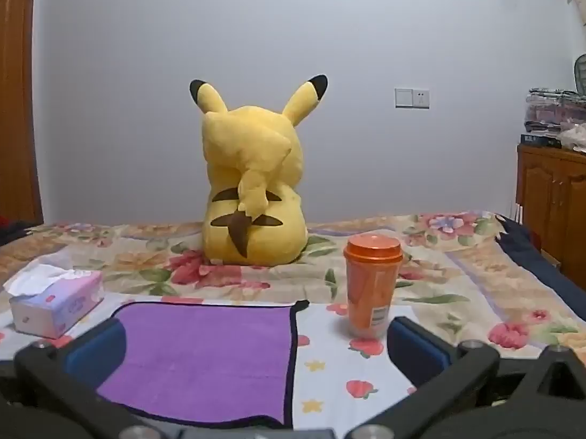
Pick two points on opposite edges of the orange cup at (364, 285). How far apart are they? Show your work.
Actual span ≈ 6.6 cm
Opposite edges: (347, 286), (395, 284)
Apparent span = sqrt((395 - 347)^2 + (286 - 284)^2) = 48 px
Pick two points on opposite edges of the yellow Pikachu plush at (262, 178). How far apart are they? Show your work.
Actual span ≈ 35.9 cm
Opposite edges: (259, 107), (266, 265)
Apparent span = sqrt((266 - 259)^2 + (265 - 107)^2) = 158 px
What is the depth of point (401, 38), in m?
1.639
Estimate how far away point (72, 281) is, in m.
0.597
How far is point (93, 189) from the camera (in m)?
1.986
